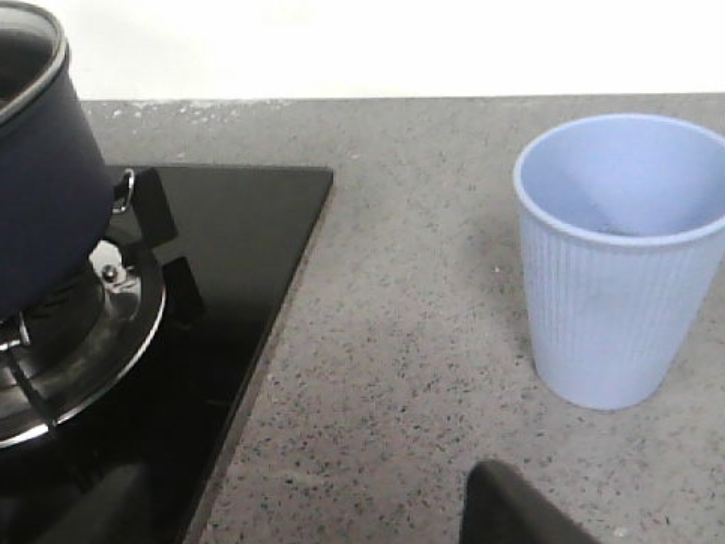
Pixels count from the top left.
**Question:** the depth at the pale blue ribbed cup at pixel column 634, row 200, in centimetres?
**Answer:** 31.7 centimetres

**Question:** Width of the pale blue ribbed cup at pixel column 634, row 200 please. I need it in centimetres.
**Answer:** 7.7 centimetres

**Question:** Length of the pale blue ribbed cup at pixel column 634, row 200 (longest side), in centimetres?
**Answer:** 11.9 centimetres

